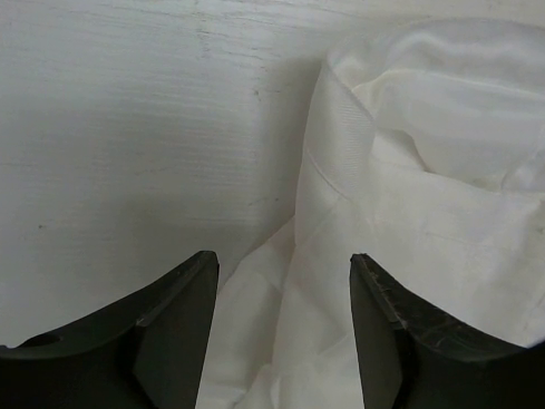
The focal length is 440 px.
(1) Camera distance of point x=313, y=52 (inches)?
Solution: About 8.2 inches
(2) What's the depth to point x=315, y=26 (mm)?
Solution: About 204 millimeters
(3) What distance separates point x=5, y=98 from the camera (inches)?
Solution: About 7.4 inches
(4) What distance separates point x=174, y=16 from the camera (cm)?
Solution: About 19.1 centimeters
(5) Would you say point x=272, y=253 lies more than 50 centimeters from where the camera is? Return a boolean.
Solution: False
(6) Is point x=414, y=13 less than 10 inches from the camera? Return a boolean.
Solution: True
